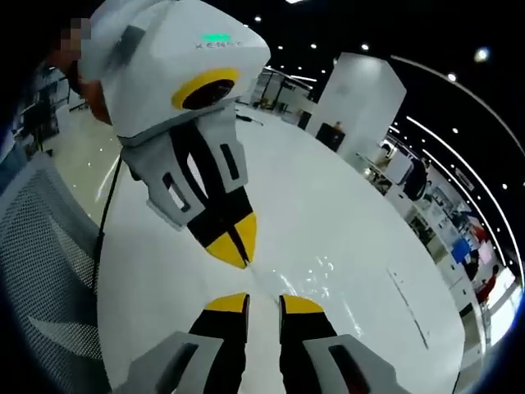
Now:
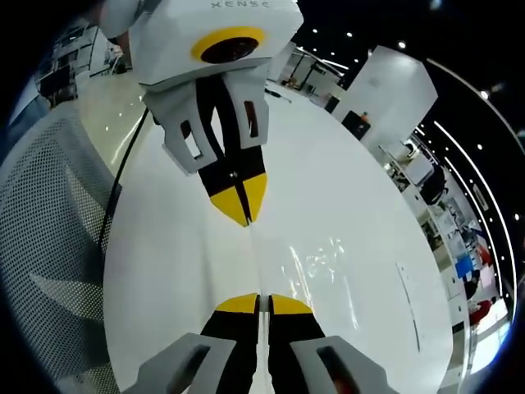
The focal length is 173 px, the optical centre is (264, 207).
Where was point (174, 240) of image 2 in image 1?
[165, 282]
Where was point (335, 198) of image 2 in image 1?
[318, 216]
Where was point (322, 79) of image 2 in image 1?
[293, 95]
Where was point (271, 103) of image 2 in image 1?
[245, 130]
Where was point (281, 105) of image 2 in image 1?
[255, 130]
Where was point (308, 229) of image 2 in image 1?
[295, 253]
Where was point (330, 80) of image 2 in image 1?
[300, 95]
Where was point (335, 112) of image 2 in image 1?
[309, 127]
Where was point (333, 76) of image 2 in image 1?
[302, 91]
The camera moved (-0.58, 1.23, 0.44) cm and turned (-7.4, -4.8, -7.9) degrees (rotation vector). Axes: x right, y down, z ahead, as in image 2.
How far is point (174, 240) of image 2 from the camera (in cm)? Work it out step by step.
In image 1: (165, 282)
Lens distortion: too large to triangulate
Depth ≈ 18.3 cm
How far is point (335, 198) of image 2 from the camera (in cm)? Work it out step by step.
In image 1: (318, 216)
Lens distortion: small
Without the rotation = (318, 216) rotated by (7.4, 4.8, 7.9) degrees = (334, 202)
Disparity in y = 202 − 198 = 4 px, too small to triangulate
Depth ≈ 38.5 cm
